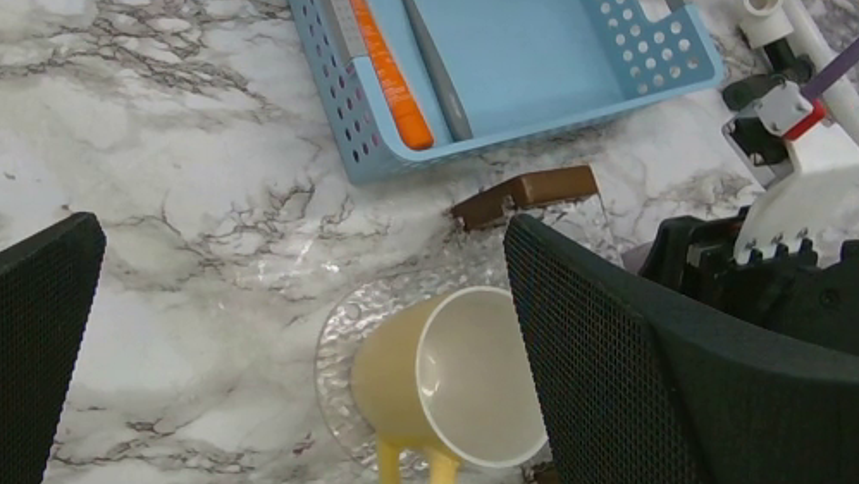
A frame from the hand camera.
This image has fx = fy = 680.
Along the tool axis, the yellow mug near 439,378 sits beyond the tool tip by 7 cm.
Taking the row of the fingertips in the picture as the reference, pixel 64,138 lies above it.
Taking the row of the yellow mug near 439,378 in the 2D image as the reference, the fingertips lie above it.
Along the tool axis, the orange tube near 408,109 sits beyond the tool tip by 22 cm.
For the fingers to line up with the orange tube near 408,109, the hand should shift 6 cm to the right.
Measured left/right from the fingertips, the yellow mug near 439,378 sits 7 cm to the right.
